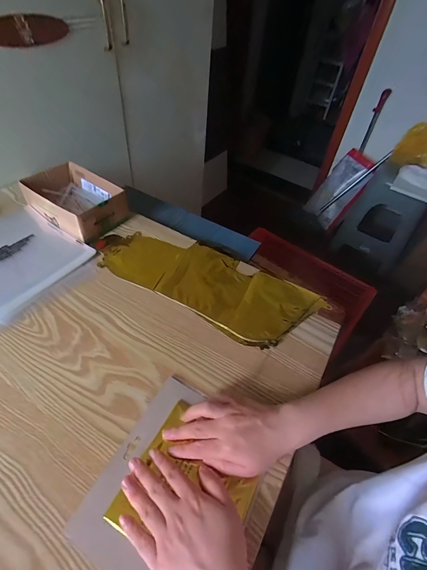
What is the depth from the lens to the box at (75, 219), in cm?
62.4
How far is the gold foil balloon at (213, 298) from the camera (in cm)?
53.7
